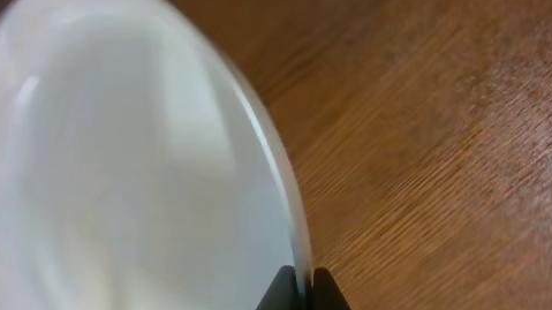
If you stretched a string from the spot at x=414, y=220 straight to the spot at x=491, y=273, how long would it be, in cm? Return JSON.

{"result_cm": 4.4}

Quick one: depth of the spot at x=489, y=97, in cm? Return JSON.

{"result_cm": 16.3}

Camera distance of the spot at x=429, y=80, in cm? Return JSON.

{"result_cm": 16.9}

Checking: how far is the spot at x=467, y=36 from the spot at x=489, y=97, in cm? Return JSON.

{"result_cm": 3.0}

